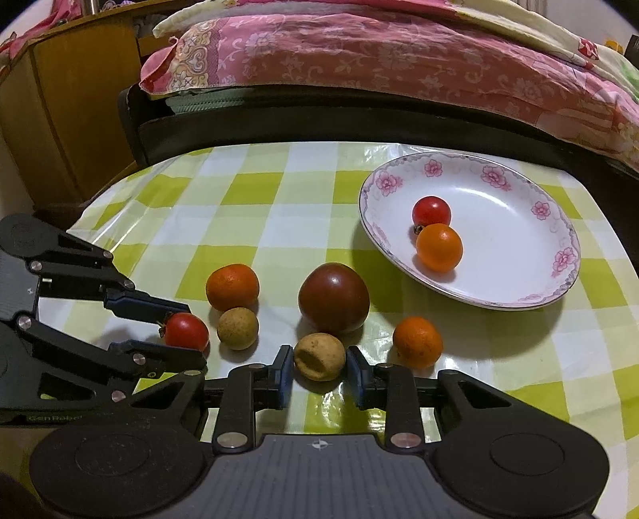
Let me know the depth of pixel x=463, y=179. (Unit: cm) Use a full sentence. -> In camera coordinates, pixel x=463, y=179 has a depth of 25.1 centimetres.
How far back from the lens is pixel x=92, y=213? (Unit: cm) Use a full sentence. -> Along the camera's viewing axis, pixel x=92, y=213 is 32.8 centimetres out.
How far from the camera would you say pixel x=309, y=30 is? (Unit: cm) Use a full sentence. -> In this image, the depth of pixel x=309, y=30 is roughly 25.6 centimetres.
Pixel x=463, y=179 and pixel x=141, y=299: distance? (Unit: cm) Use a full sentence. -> The distance of pixel x=463, y=179 from pixel x=141, y=299 is about 28.5 centimetres.
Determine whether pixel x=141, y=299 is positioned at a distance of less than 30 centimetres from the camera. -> yes
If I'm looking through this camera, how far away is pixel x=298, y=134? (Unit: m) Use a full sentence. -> From the viewpoint of this photo, pixel x=298, y=134 is 0.335 metres away.
